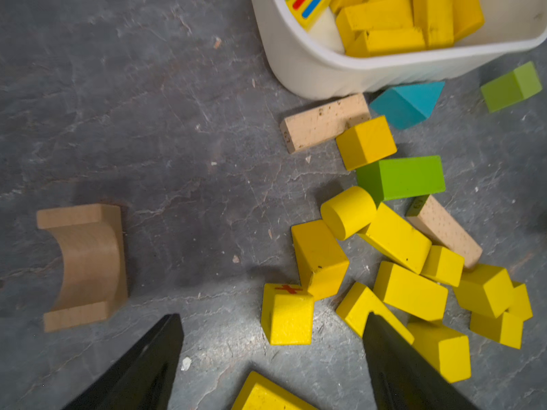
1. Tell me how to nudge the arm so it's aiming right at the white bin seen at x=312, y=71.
You'd go 1.1 inches right and 3.5 inches up.
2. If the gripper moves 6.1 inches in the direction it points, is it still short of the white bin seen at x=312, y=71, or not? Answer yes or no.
no
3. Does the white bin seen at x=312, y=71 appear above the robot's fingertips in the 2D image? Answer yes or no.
Yes.
